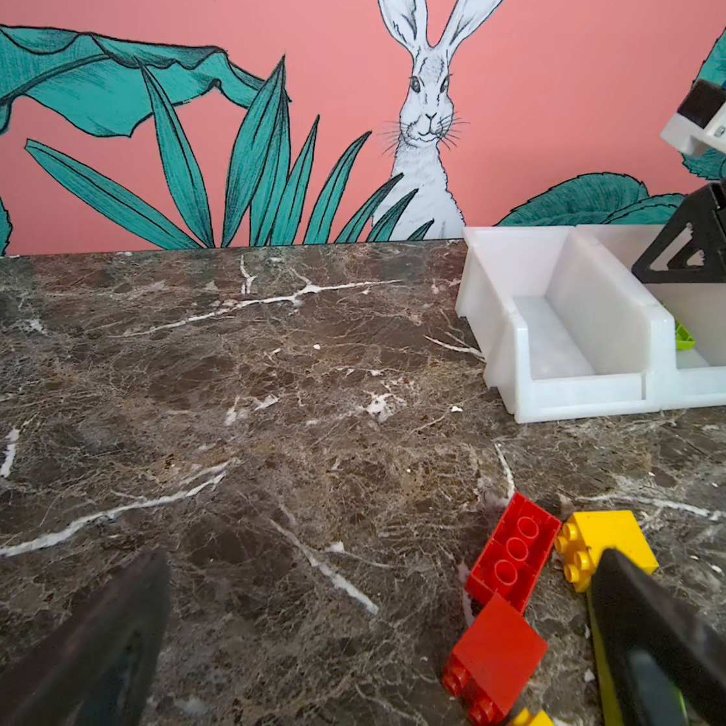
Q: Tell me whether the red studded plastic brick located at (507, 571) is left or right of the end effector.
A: Right, judging by the image.
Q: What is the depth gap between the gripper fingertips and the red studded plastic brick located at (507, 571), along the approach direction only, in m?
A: Approx. 0.100 metres.
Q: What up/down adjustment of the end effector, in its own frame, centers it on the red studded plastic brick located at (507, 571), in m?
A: It's 0.140 metres down in the gripper's frame.
